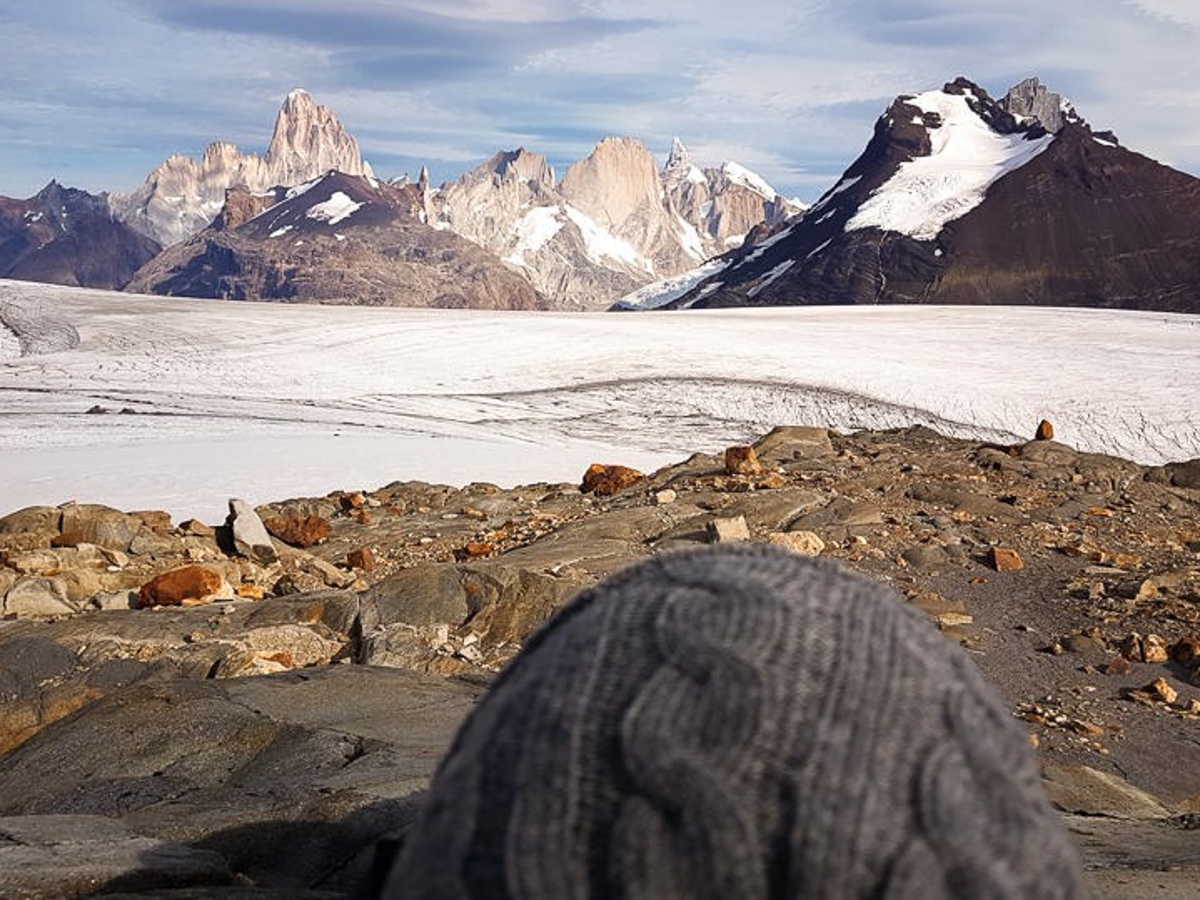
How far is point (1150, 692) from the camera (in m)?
6.74
